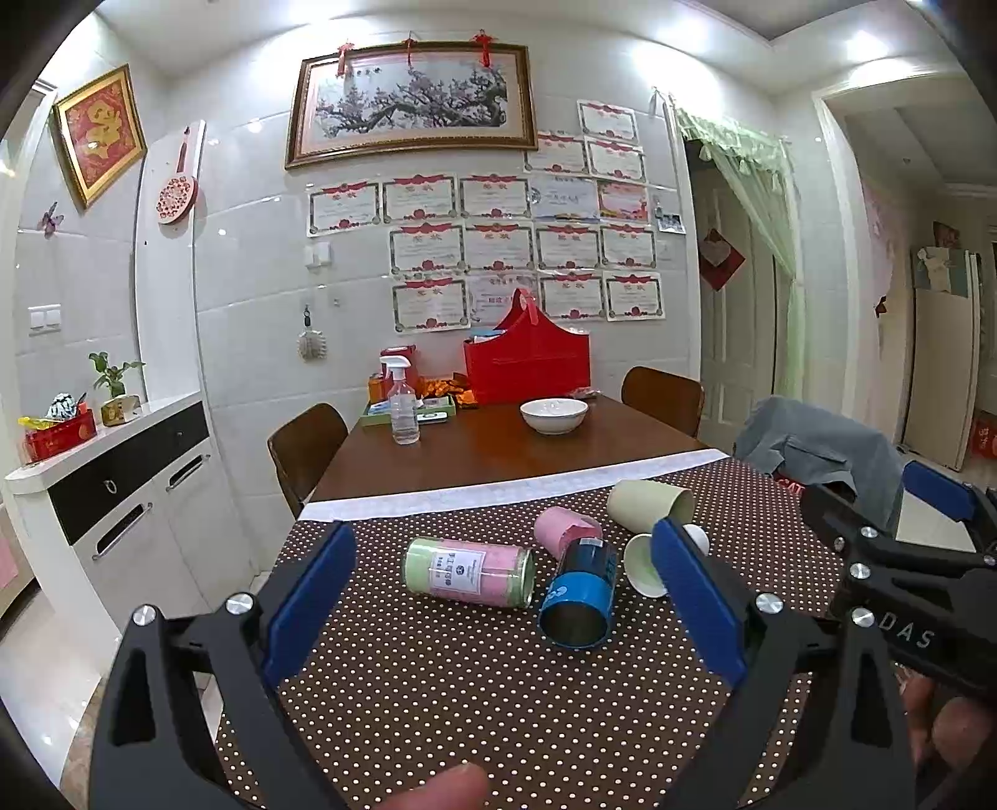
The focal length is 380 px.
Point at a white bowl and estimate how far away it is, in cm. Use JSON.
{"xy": [552, 417], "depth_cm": 89.9}
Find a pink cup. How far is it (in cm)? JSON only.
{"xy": [555, 527], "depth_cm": 44.7}
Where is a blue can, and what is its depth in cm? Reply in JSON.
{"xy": [576, 611], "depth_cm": 31.2}
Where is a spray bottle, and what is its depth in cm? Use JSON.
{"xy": [403, 397], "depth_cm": 93.0}
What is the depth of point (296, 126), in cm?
101.3
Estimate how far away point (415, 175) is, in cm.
120.7
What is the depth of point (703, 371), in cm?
248.8
